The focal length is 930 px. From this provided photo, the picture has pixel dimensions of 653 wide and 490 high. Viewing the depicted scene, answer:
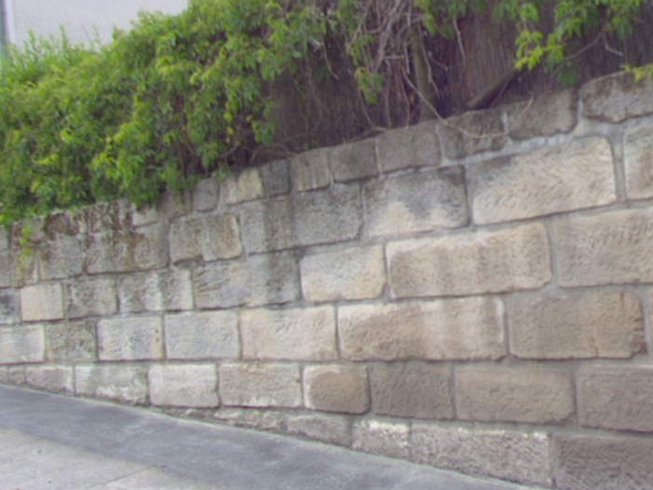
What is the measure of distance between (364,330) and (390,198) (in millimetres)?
755

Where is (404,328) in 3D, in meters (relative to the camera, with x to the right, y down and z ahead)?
(0.42, 0.43, 4.93)

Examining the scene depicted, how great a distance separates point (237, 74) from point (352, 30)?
2.42 feet

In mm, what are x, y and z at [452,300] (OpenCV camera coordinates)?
(640, 270, 4654)

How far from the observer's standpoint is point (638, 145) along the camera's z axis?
12.2ft

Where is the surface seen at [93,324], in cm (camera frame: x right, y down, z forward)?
(-173, 59, 749)

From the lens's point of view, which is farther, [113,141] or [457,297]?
[113,141]

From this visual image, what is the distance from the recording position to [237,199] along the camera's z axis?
6.11 meters

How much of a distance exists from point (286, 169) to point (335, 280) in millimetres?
782

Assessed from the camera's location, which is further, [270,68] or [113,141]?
[113,141]

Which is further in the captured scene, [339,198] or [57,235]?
[57,235]

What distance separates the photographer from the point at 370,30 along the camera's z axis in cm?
535

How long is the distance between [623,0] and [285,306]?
112 inches

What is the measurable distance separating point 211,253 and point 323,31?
1.80 metres

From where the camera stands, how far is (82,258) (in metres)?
7.57

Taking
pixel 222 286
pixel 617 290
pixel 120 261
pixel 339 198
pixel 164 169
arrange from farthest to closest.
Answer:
pixel 120 261, pixel 164 169, pixel 222 286, pixel 339 198, pixel 617 290

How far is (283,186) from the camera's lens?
574 centimetres

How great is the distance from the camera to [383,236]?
199 inches

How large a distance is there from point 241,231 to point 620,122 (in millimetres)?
2910

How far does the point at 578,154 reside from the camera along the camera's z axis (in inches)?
157

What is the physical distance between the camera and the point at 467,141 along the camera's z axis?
4.53 metres

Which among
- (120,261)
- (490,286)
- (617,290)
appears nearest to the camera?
(617,290)

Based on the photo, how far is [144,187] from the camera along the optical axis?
22.3ft
